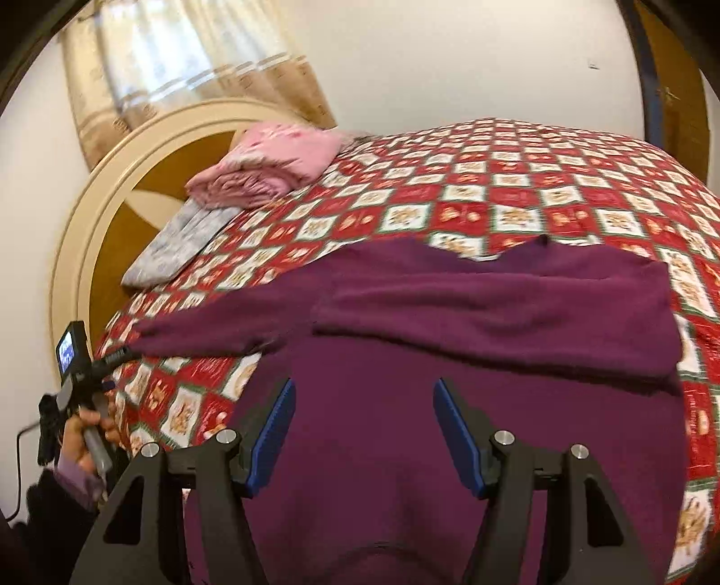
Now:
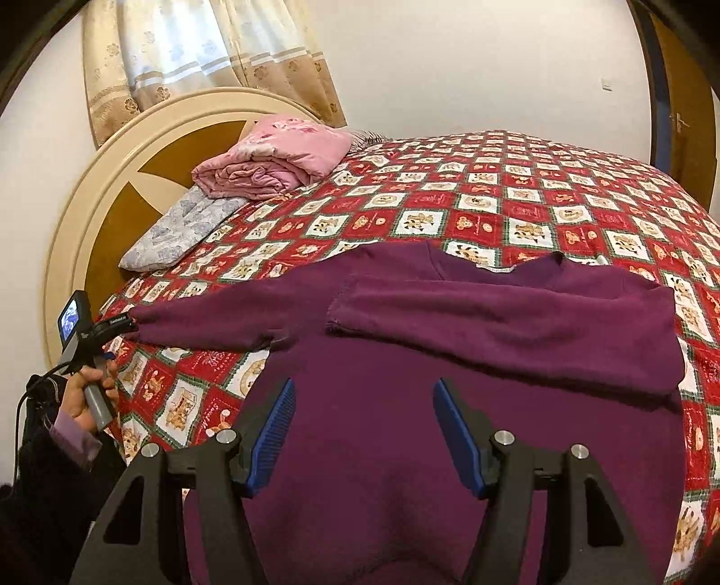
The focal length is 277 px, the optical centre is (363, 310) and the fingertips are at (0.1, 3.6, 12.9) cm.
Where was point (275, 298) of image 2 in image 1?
[267, 303]
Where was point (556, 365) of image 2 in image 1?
[543, 351]
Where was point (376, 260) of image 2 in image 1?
[362, 258]
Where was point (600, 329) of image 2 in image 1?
[590, 312]
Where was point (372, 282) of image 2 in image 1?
[357, 280]
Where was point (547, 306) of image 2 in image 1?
[533, 292]
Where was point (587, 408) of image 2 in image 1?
[580, 395]
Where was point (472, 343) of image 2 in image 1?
[457, 335]
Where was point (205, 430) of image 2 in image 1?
[203, 433]
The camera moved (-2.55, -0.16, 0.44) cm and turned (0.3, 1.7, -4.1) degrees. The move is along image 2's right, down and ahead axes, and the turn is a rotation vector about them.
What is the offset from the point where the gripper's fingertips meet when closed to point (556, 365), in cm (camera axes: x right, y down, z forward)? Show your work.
In image 1: (543, 351)
Lens distortion: too large to triangulate
Depth by eye ≈ 19.9 cm
Right of the camera ≈ 17.2 cm
Down from the camera ≈ 4.9 cm
Offset = (right, down, depth) - fingertips = (17.2, 4.9, 19.9) - (0.1, 3.6, 12.9) = (17.1, 1.3, 7.0) cm
Between the fingers? no
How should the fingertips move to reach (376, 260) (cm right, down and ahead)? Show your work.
In image 1: (362, 258)
Lens distortion: small
With the camera's turn undone = (362, 258) rotated by (-0.3, -1.7, 4.1) degrees = (357, 259)
Disparity in x = 357 - 376 = -19 px
Pixels from centre = 357 - 363 = -6 px
Depth = (focal length × move right - pixels from centre × move ahead) / disparity = (277 × (-2.55) - (-6) × 0.44) / (-19) = (-706.35 - (-2.64)) / (-19) = -703.71 / (-19) = 37.0 cm
Right of the camera = (x - centre x) × depth / focal length = (376 - 363) × 37.0 / 277 = 1.7 cm
Down from the camera = (y - centre y) × depth / focal length = (260 - 310) × 37.0 / 277 = -6.7 cm
Offset = (right, down, depth) - fingertips = (1.7, -6.7, 37.0) - (0.1, 3.6, 12.9) = (1.6, -10.3, 24.1) cm
Between the fingers? no
